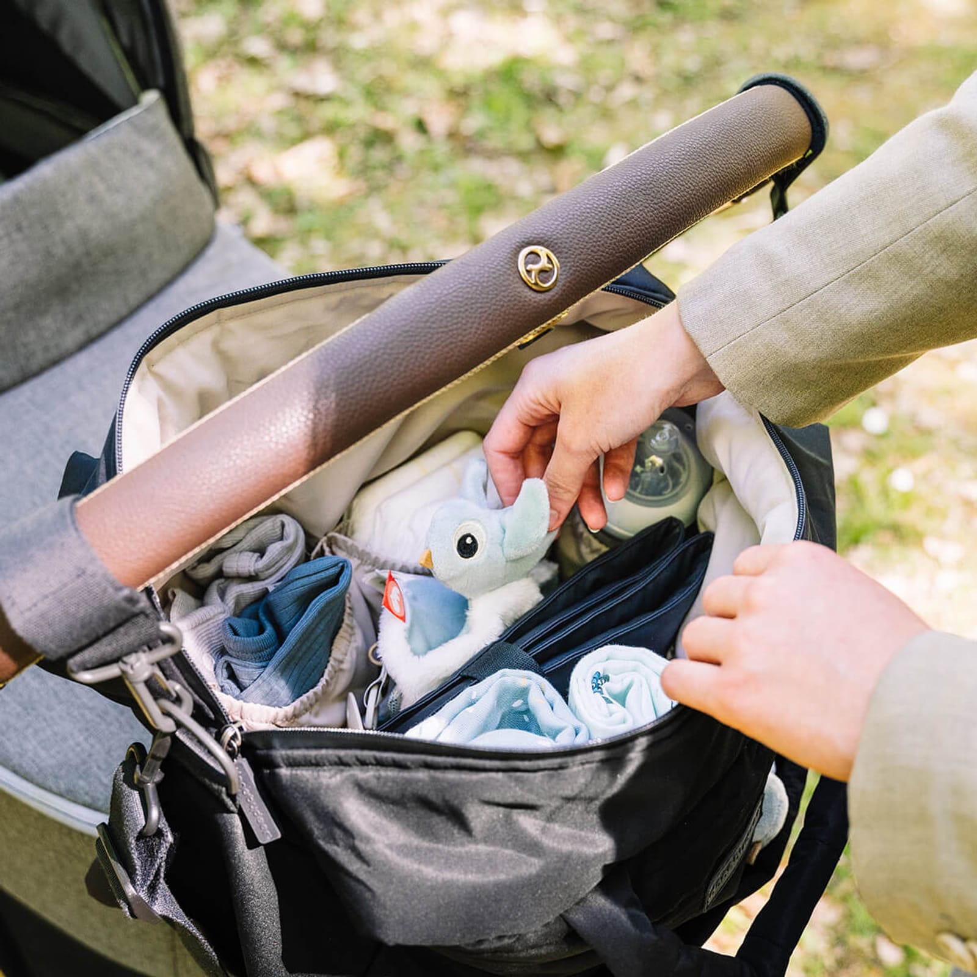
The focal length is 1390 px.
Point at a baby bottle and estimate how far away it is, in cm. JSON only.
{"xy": [645, 493], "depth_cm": 76.2}
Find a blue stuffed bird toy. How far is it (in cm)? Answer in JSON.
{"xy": [463, 584], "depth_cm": 71.8}
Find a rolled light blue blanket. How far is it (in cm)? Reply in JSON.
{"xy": [506, 715], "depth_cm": 66.6}
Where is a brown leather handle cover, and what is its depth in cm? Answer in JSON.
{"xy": [435, 337], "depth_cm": 57.5}
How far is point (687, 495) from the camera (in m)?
0.76
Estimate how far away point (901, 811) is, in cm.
53.7
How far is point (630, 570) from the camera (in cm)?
74.4
